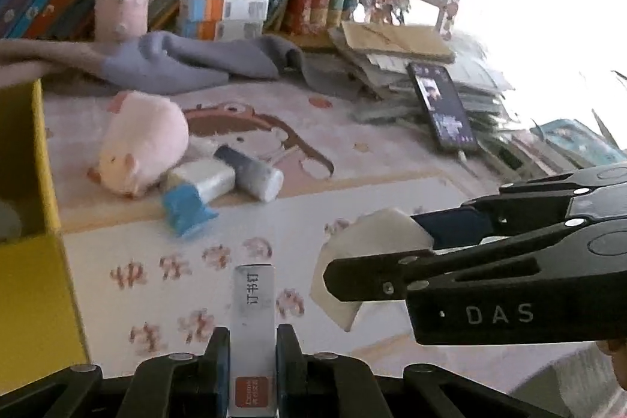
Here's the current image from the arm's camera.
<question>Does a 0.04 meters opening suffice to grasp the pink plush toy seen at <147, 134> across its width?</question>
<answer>no</answer>
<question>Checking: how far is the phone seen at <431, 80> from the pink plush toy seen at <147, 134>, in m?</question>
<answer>0.459 meters</answer>
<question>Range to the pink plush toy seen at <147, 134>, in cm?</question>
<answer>40.4 centimeters</answer>
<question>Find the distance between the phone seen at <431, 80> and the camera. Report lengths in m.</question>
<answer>0.633 meters</answer>
